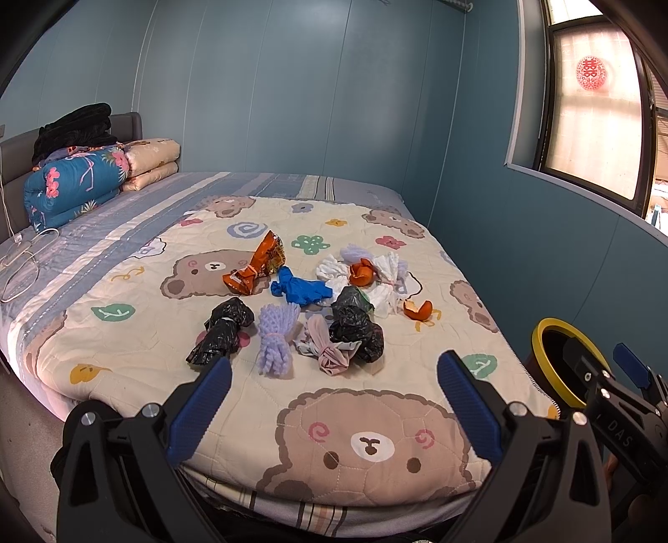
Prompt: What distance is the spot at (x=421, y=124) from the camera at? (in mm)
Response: approximately 1507 mm

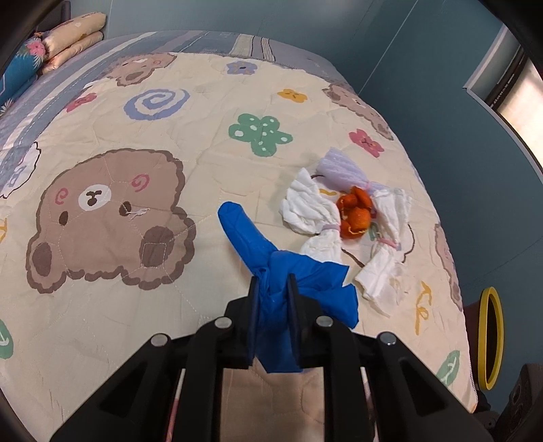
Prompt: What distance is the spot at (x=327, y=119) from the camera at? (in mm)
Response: approximately 358 mm

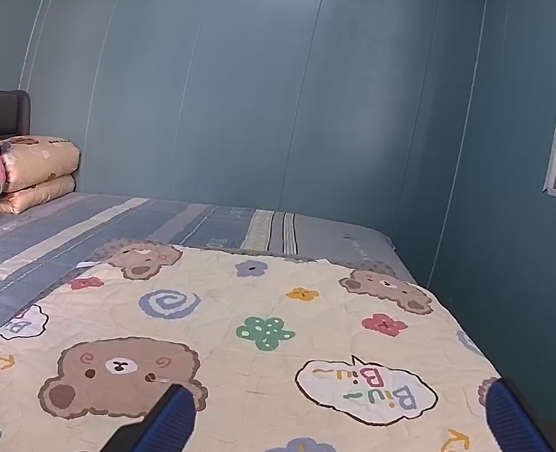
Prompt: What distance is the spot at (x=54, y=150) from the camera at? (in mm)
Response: approximately 1621 mm

